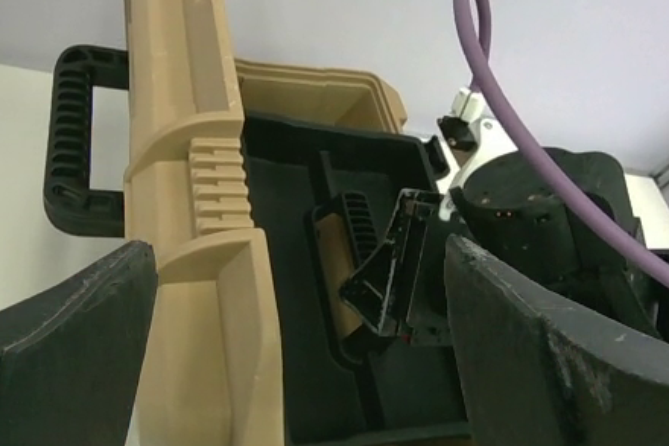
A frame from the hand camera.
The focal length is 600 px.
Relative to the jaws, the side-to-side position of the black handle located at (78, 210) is 11.8 cm left.
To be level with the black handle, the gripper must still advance 10.9 cm.
